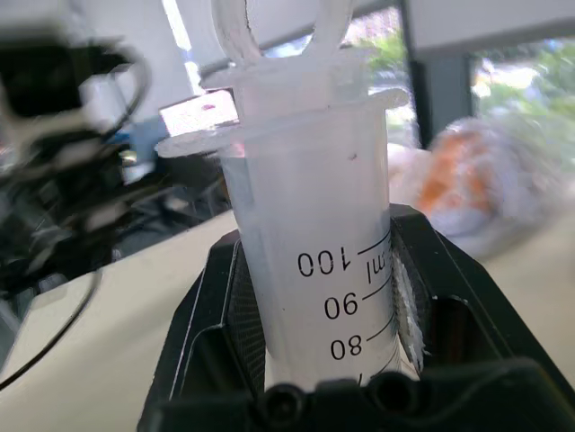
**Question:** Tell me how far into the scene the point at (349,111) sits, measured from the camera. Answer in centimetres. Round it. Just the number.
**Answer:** 7

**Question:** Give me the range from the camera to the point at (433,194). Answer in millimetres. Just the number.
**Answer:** 377

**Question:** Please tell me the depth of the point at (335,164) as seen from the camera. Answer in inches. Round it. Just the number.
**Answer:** 3

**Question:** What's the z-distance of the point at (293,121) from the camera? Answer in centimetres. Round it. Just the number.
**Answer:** 7

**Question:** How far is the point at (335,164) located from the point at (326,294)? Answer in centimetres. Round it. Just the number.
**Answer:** 3

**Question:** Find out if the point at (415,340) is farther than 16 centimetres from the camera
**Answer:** No.

